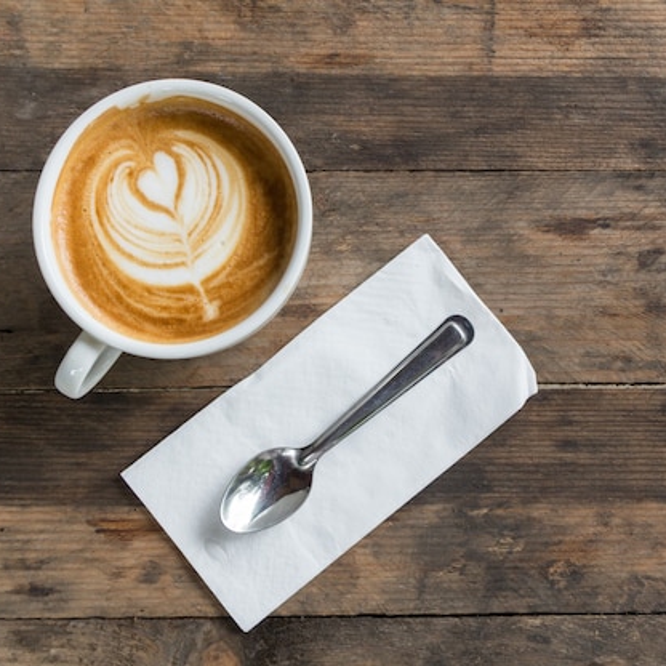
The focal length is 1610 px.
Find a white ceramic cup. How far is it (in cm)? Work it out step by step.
Pixel: (109, 338)
Edge pixels: (64, 393), (250, 101)
Size in the image = sqrt((250 - 64)^2 + (393 - 101)^2) = 346 px
Real size ≈ 13.4 cm
Distance = focal length * real size / size in the image = 1610 * 13.4 / 346 = 62.4 cm
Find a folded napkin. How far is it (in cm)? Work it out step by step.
Pixel: (311, 410)
Edge pixels: (183, 551), (487, 311)
Size in the image = sqrt((487 - 183)^2 + (551 - 311)^2) = 387 px
Real size ≈ 16.5 cm
Distance = focal length * real size / size in the image = 1610 * 16.5 / 387 = 68.6 cm
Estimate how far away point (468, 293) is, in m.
0.69
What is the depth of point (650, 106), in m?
0.70
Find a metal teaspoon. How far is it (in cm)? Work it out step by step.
Pixel: (296, 466)
Edge pixels: (226, 524), (466, 322)
Size in the image = sqrt((466 - 226)^2 + (524 - 322)^2) = 314 px
Real size ≈ 13.3 cm
Distance = focal length * real size / size in the image = 1610 * 13.3 / 314 = 68.2 cm
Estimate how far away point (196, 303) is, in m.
0.64
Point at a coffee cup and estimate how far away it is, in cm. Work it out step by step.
Pixel: (170, 226)
Edge pixels: (64, 393), (250, 101)
Size in the image = sqrt((250 - 64)^2 + (393 - 101)^2) = 346 px
Real size ≈ 13.6 cm
Distance = focal length * real size / size in the image = 1610 * 13.6 / 346 = 63.3 cm
